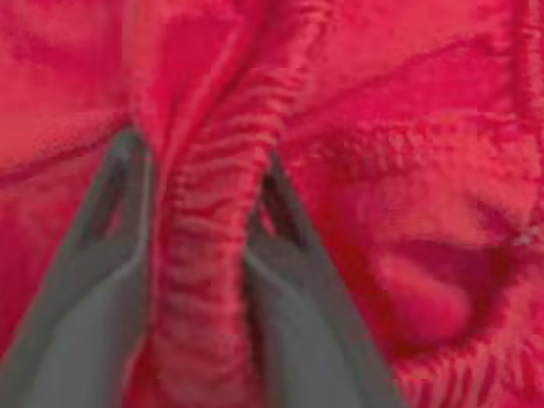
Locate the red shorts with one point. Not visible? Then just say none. (x=435, y=39)
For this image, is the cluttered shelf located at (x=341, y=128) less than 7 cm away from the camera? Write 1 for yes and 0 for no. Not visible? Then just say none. none
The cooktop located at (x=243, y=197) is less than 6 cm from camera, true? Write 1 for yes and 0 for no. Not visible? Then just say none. none
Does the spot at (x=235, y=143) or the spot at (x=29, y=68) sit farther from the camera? spot at (x=29, y=68)
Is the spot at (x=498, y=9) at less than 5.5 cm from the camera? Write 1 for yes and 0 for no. 0
